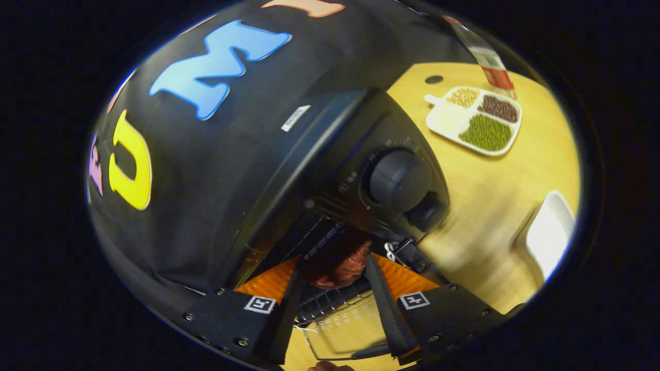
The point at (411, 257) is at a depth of 5.5 in.
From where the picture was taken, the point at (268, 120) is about 12.9 in away.
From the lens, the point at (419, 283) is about 3.2 in away.
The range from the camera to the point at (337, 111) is 2.6 in.
